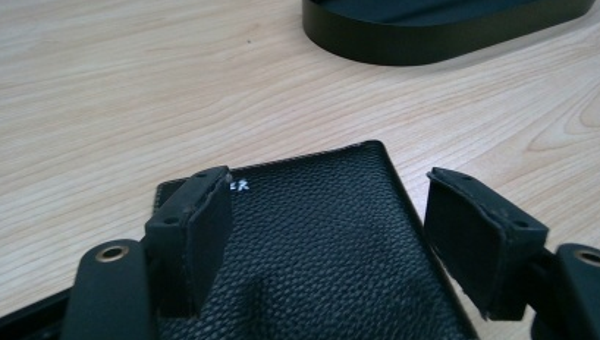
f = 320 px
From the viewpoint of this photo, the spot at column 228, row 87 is 9 inches away.
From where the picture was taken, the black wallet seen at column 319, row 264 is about 5 inches away.
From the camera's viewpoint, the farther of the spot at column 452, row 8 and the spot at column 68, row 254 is the spot at column 452, row 8.
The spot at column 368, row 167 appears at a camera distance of 6 inches.
